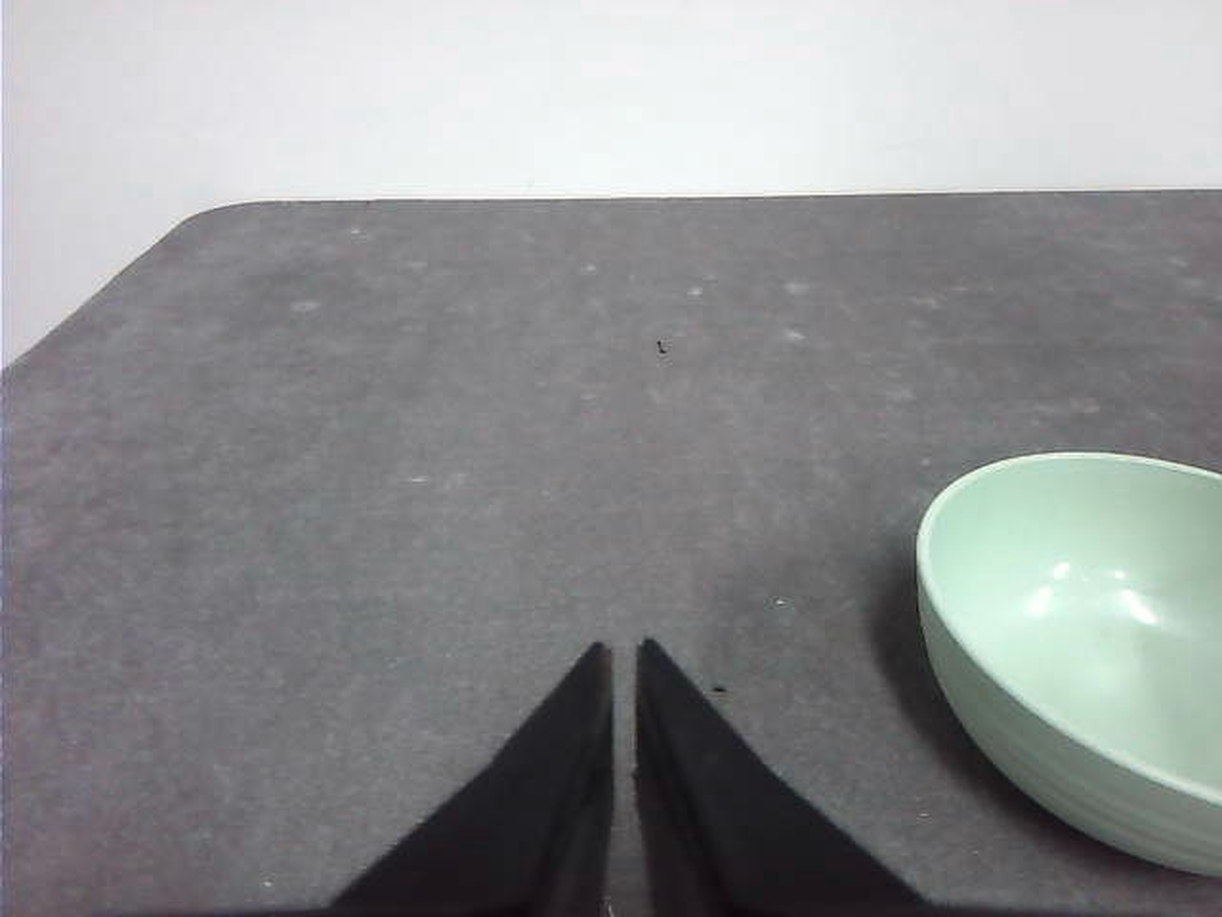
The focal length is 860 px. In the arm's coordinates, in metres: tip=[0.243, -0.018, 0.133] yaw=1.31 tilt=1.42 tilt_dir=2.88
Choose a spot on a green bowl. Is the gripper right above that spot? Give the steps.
Green bowl: pixel (1083, 640)
Going straight down, the gripper lands: below the picture
Gap right in the picture ≈ 0.148 m
Gap up in the picture ≈ 0.127 m
Picture right, in the arm's axes = (cos(yaw), sin(yaw)) = (cos(1.31), sin(1.31)) = (0.258, 0.966)
Picture up, in the arm's axes = (-sin(yaw), cos(yaw)) = (-0.966, 0.258)
Move = gap right · picture right + gap up · picture up = 0.148 · (0.258, 0.966) + 0.127 · (-0.966, 0.258) = (-0.084, 0.176) m
Target = tip + move = (0.243, -0.018) + (-0.084, 0.176) = (0.159, 0.158) m
Distance to move = √((-0.084)² + 0.176²) = 0.195 m
Lined up (within 0.02 m)? 0.195 ≥ 0.02, so no
